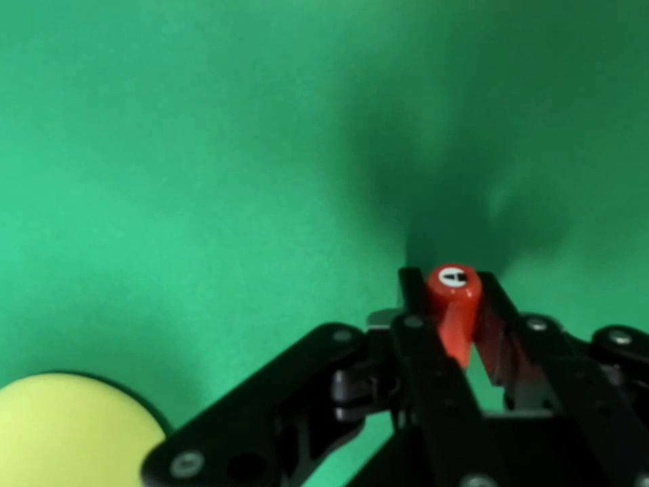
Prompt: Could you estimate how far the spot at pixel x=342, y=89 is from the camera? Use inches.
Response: 6.2 inches.

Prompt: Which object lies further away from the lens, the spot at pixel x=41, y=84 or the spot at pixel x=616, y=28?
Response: The spot at pixel x=41, y=84.

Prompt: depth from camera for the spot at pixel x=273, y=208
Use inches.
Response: 7.0 inches.

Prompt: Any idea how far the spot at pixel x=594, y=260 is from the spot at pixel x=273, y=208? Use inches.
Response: 4.6 inches.

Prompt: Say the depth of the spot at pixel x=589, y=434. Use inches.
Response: 3.1 inches.

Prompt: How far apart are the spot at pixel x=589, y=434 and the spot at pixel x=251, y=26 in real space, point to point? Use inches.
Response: 5.5 inches.

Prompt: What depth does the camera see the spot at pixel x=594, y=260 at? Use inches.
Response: 6.8 inches.

